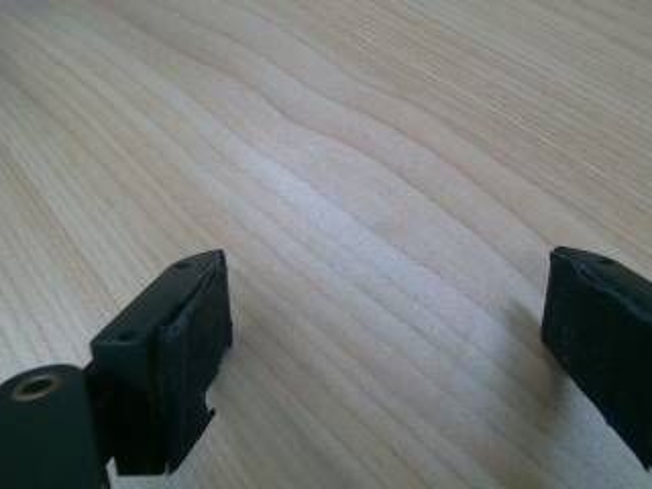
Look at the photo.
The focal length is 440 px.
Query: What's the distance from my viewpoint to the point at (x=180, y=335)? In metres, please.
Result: Somewhere near 0.066 metres.
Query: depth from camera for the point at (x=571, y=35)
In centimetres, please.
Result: Around 15.8 centimetres.
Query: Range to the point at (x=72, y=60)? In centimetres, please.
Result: 15.8 centimetres.
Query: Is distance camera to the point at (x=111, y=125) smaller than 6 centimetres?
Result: no
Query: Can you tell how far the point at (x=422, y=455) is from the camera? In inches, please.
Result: 3.6 inches from the camera.
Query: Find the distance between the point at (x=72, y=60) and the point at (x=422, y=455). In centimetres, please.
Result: Straight line: 16.7 centimetres.
